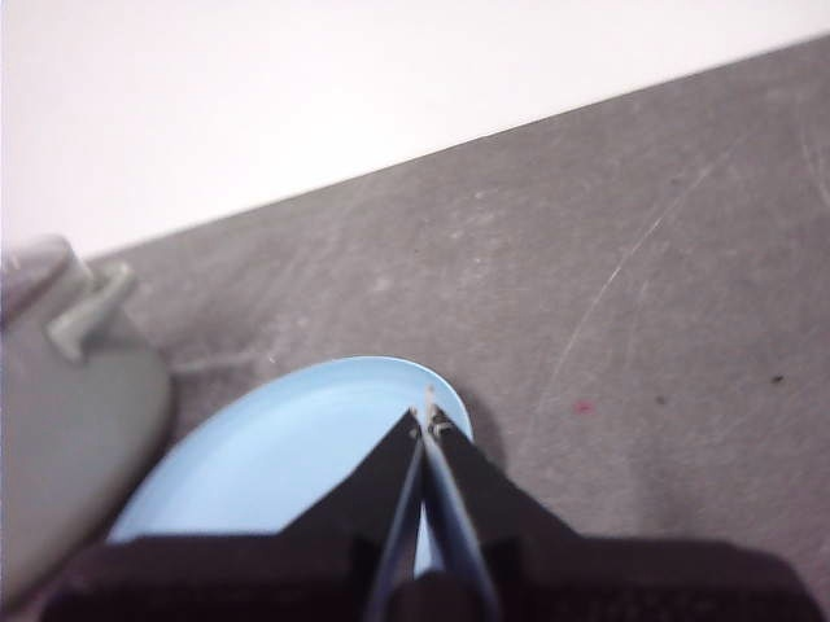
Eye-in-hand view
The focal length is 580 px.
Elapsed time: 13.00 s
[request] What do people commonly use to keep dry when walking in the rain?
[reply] An umbrella or a raincoat
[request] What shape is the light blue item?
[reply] Round, with a raised rim
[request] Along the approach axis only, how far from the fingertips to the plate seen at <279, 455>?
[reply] 15.8cm
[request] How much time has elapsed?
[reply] The elapsed time is 13.00 s.
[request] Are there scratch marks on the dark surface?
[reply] Yes, there are pale scratch marks on it.
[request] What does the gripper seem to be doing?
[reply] It seems to be reaching down to the rim of a plate with its jaws closed or nearly closed.
